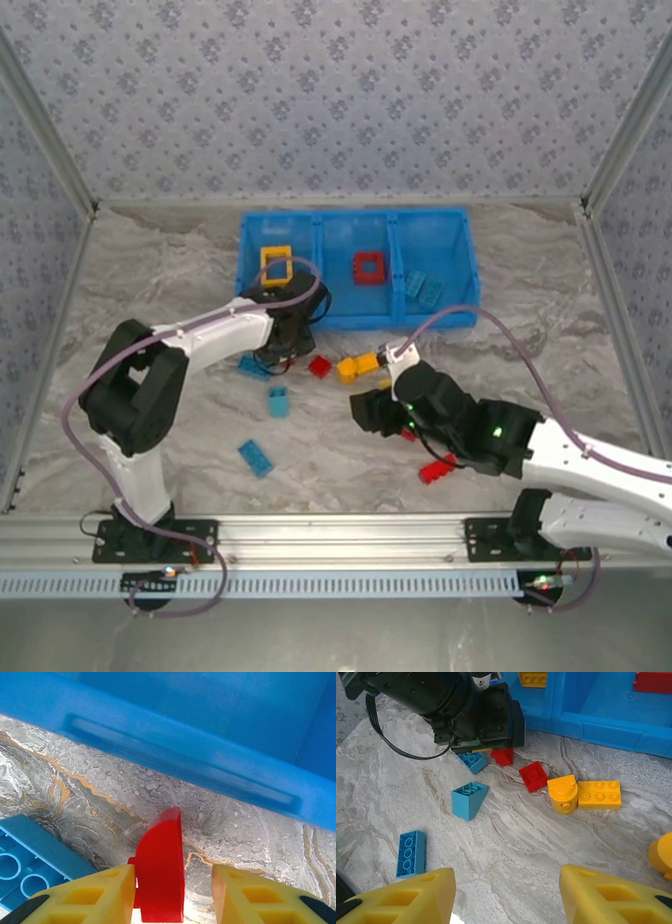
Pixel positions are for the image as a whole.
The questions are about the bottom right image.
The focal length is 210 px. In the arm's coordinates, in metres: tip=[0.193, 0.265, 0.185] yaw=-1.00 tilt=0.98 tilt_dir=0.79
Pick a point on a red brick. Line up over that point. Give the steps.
Red brick: at (534, 775)
Going straight down, the gripper lands at: (552, 896)
Gap right in the picture: about -0.003 m
Gap up in the picture: about 0.154 m
Picture right, in the arm's axes = (cos(yaw), sin(yaw)) = (cos(-1.00), sin(-1.00)) = (0.540, -0.841)
Picture up, in the arm's axes = (-sin(yaw), cos(yaw)) = (0.841, 0.540)
Move = gap right * picture right + gap up * picture up = -0.003 * (0.540, -0.841) + 0.154 * (0.841, 0.540) = (0.128, 0.086) m
New position = tip + move = (0.193, 0.265) + (0.128, 0.086) = (0.321, 0.351) m
Distance to move = sqrt(0.128^2 + 0.086^2) = 0.154 m
Lined up to begin with (within 0.02 m)? 0.154 >= 0.02, so no
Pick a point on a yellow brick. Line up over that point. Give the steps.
Yellow brick: at (599, 794)
Going straight down, the gripper lands at: (552, 896)
Gap right in the picture: about 0.072 m
Gap up in the picture: about 0.107 m
Picture right, in the arm's axes = (cos(yaw), sin(yaw)) = (cos(-1.00), sin(-1.00)) = (0.540, -0.841)
Picture up, in the arm's axes = (-sin(yaw), cos(yaw)) = (0.841, 0.540)
Move = gap right * picture right + gap up * picture up = 0.072 * (0.540, -0.841) + 0.107 * (0.841, 0.540) = (0.129, -0.003) m
New position = tip + move = (0.193, 0.265) + (0.129, -0.003) = (0.322, 0.262) m
Distance to move = sqrt(0.129^2 + (-0.003)^2) = 0.129 m
Lined up to begin with (within 0.02 m)? 0.129 >= 0.02, so no
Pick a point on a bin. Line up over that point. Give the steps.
Bin: at (598, 724)
Going straight down, the gripper lands at: (552, 896)
Gap right in the picture: about 0.087 m
Gap up in the picture: about 0.183 m
Picture right, in the arm's axes = (cos(yaw), sin(yaw)) = (cos(-1.00), sin(-1.00)) = (0.540, -0.841)
Picture up, in the arm's axes = (-sin(yaw), cos(yaw)) = (0.841, 0.540)
Move = gap right * picture right + gap up * picture up = 0.087 * (0.540, -0.841) + 0.183 * (0.841, 0.540) = (0.201, 0.026) m
New position = tip + move = (0.193, 0.265) + (0.201, 0.026) = (0.394, 0.291) m
Distance to move = sqrt(0.201^2 + 0.026^2) = 0.203 m
Lined up to begin with (within 0.02 m)? 0.203 >= 0.02, so no
